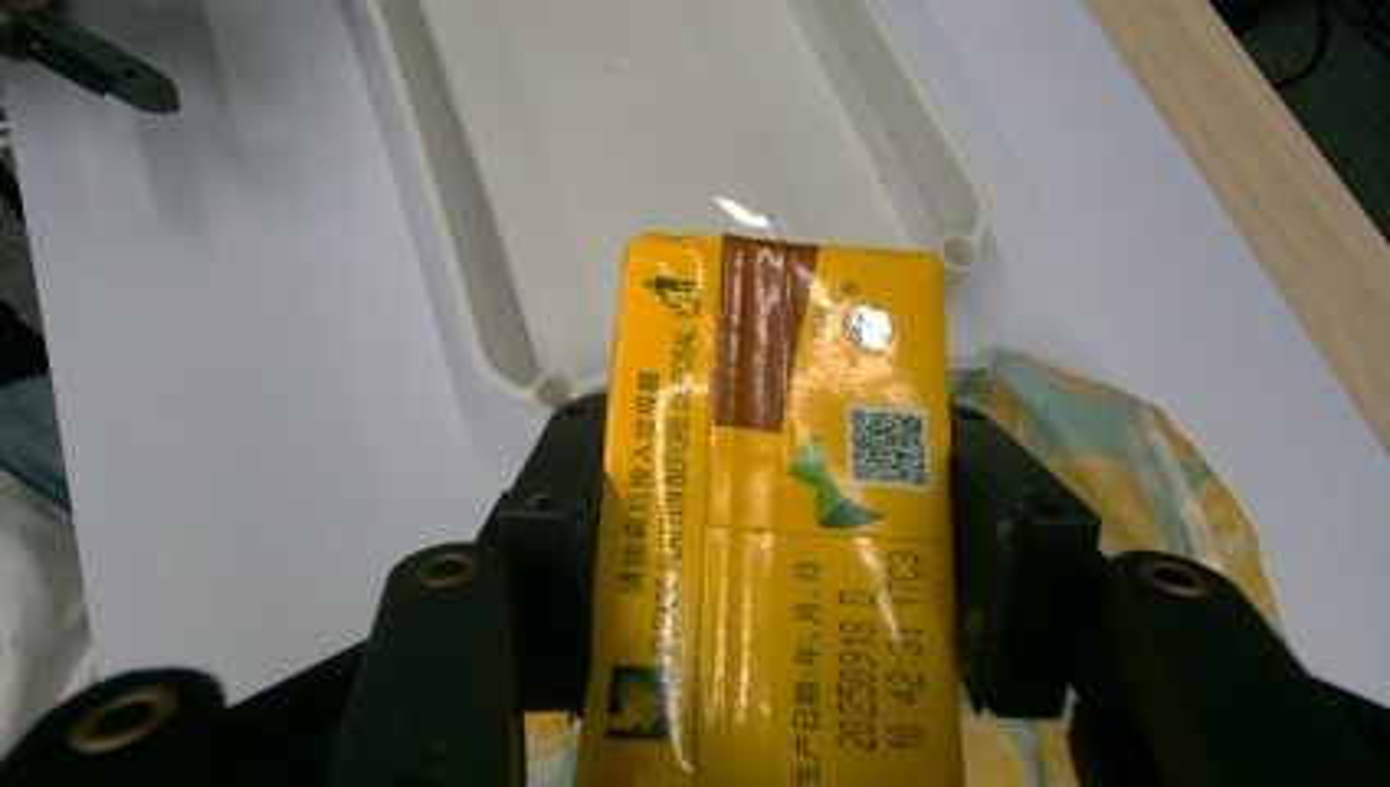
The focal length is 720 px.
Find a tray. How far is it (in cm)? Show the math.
Location: (621, 119)
Edges: (430, 214), (910, 67)
Apparent size = √((910 − 430)² + (214 − 67)²) = 502 px
Real size ≈ 20.7 cm
Depth = focal length × real size / apparent size = 720 × 20.7 / 502 = 29.7 cm
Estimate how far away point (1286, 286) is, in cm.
32.3
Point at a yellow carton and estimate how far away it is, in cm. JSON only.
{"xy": [775, 680], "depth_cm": 7.8}
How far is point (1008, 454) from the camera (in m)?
0.08
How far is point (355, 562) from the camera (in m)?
0.27
